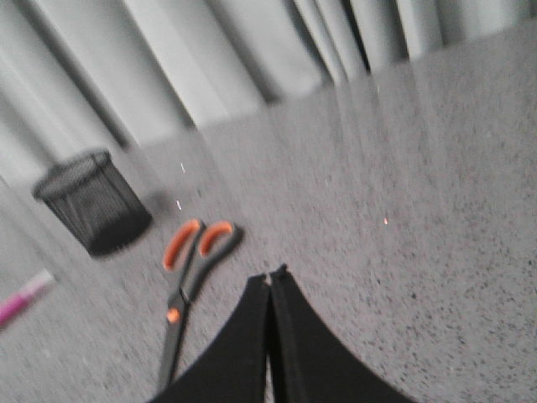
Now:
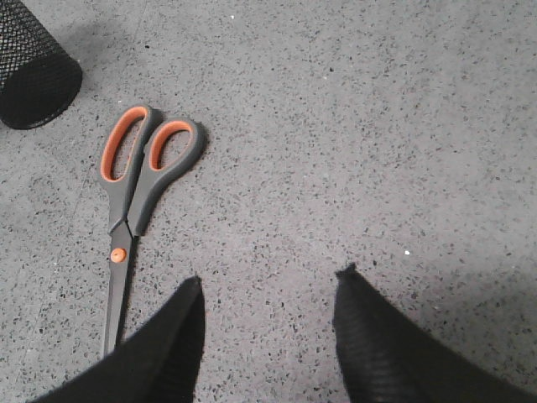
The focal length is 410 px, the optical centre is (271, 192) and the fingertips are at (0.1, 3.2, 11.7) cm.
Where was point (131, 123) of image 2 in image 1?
[187, 234]
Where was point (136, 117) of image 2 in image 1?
[190, 228]
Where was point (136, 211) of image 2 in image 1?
[188, 283]
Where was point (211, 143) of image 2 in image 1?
[246, 234]
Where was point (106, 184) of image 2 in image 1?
[166, 274]
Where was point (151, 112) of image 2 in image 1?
[201, 222]
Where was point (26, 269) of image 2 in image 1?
[97, 343]
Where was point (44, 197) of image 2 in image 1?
[117, 294]
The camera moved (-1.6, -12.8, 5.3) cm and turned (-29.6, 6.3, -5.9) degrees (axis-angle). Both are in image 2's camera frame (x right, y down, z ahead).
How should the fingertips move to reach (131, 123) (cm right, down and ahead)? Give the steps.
In image 1: (187, 234)
Lens distortion: small
With the camera's turn undone = (187, 234) rotated by (29.6, -6.3, 5.9) degrees = (135, -4)
Parallax in y = -4 − 123 = -127 px
Pixels from centre = -4 − 192 = -196 px
Depth = (focal length × move down − pixels from centre × move ahead) ÷ parallax = (410 × (-12.8) − (-196) × 5.3) ÷ (-127) = (-5248 − (-1038.8)) ÷ (-127) = -4209.2 ÷ (-127) = 33.1 cm
Right of the camera = (x − centre x) × depth ÷ focal length = (131 − 271) × 33.1 ÷ 410 = -11.3 cm
Down from the camera = (y − centre y) × depth ÷ focal length = (123 − 192) × 33.1 ÷ 410 = -5.6 cm
Offset = (right, down, depth) − fingertips = (-11.3, -5.6, 33.1) − (0.1, 3.2, 11.7) = (-11.4, -8.8, 21.4) cm
Would closing now pinch that exact spot? no
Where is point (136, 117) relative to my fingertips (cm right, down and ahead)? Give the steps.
In image 1: (190, 228)
Lens distortion: small
With the camera's turn undone = (190, 228) rotated by (29.6, -6.3, 5.9) degrees = (138, -11)
Parallax in y = -11 − 117 = -128 px
Pixels from centre = -11 − 192 = -203 px
Depth = (focal length × move down − pixels from centre × move ahead) ÷ parallax = (410 × (-12.8) − (-203) × 5.3) ÷ (-128) = (-5248 − (-1075.9)) ÷ (-128) = -4172.1 ÷ (-128) = 32.6 cm
Right of the camera = (x − centre x) × depth ÷ focal length = (136 − 271) × 32.6 ÷ 410 = -10.7 cm
Down from the camera = (y − centre y) × depth ÷ focal length = (117 − 192) × 32.6 ÷ 410 = -6.0 cm
Offset = (right, down, depth) − fingertips = (-10.7, -6.0, 32.6) − (0.1, 3.2, 11.7) = (-10.8, -9.2, 20.9) cm
Would closing now pinch that exact spot? no
